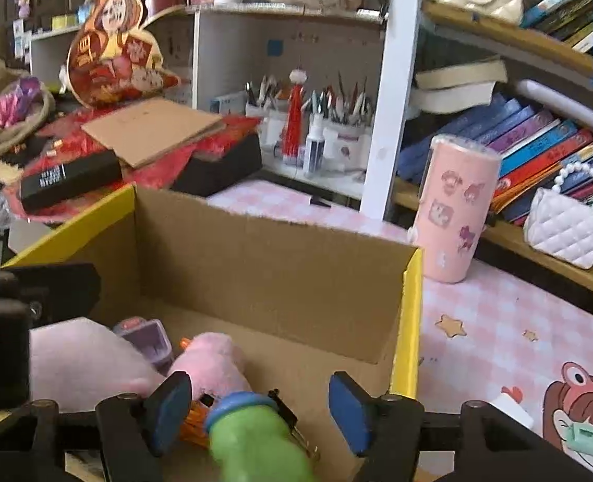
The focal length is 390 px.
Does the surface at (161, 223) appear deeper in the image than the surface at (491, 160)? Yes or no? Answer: no
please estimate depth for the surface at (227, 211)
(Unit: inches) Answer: 12in
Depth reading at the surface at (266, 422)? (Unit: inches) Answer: 7in
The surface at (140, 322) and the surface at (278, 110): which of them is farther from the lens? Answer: the surface at (278, 110)
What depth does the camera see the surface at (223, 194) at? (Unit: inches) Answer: 24in
